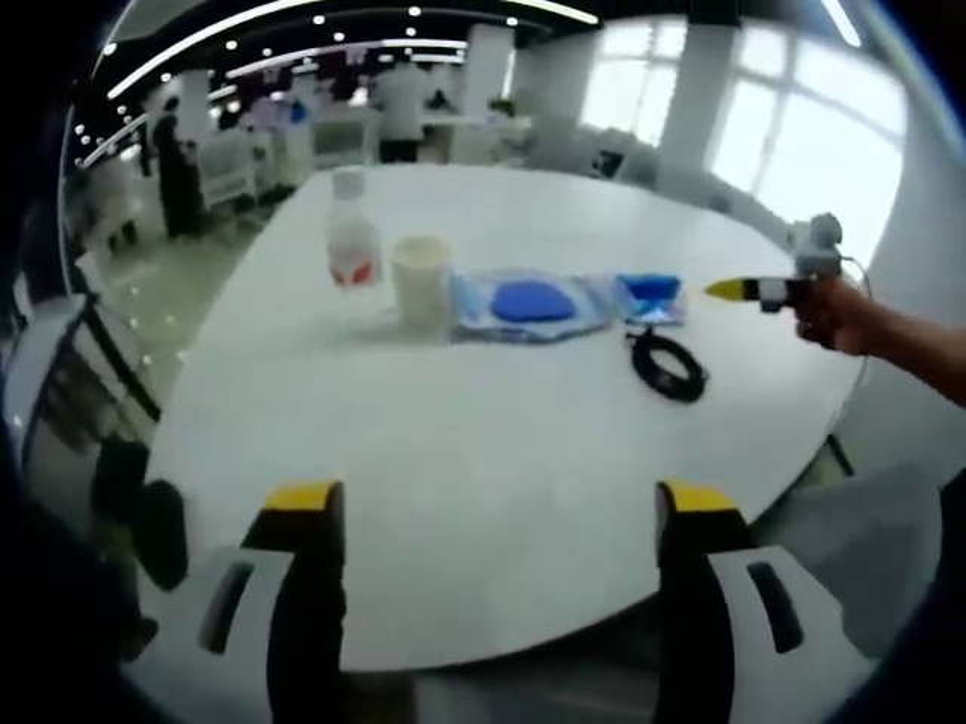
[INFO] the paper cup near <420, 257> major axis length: 10.6 centimetres
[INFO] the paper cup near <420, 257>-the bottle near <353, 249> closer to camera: the bottle
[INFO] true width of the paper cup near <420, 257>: 5.9 centimetres
